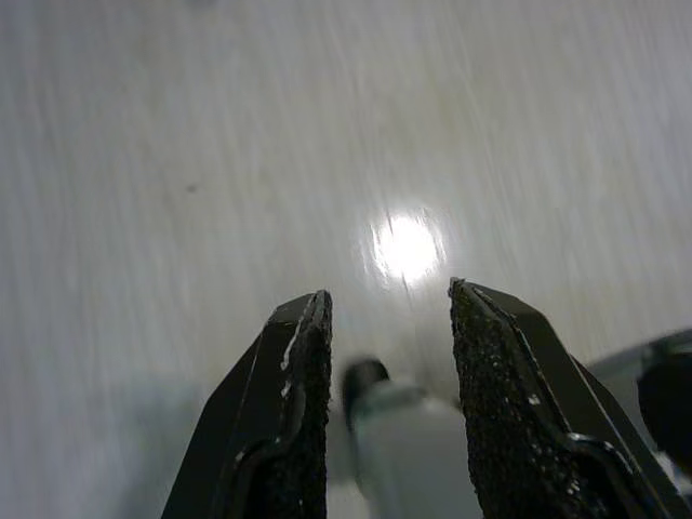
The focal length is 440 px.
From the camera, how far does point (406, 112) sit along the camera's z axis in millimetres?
638

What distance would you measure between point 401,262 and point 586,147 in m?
0.330

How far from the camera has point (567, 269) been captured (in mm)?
622

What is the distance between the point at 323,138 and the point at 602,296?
45.3 centimetres

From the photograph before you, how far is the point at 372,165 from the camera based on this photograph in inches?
24.61

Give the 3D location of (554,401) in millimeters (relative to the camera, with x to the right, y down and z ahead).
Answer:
(30, 20, 63)

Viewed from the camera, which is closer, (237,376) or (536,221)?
(237,376)

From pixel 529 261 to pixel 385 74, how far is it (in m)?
0.340

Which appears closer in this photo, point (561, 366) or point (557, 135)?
point (561, 366)

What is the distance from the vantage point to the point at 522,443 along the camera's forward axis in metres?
0.066

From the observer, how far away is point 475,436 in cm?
9.0

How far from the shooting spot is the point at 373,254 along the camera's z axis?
23.98 inches

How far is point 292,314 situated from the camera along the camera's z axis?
3.45 inches

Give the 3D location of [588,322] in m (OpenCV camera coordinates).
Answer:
(0.335, 0.087, 0.612)

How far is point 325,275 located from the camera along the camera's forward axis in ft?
1.966

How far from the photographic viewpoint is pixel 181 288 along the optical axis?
22.95 inches

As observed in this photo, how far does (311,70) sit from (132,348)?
1.491ft

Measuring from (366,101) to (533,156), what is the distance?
258 mm

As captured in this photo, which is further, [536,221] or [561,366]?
[536,221]

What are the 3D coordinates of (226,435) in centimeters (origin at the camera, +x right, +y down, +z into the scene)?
(-1.8, 2.5, 6.3)

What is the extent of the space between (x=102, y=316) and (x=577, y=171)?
69.4cm
